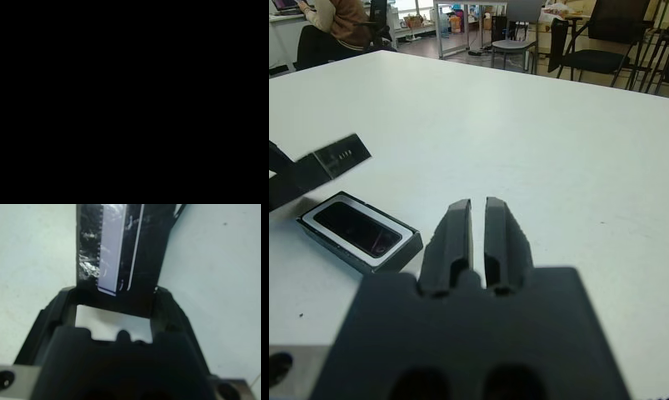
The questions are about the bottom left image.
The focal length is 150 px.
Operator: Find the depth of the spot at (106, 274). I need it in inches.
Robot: 3.8 in
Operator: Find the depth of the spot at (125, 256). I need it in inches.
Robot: 3.7 in
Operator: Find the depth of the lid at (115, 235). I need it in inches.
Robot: 3.5 in
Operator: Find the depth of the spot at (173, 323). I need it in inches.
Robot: 3.1 in
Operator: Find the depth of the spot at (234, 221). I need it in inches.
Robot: 6.9 in
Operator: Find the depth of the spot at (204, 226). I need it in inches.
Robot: 6.7 in
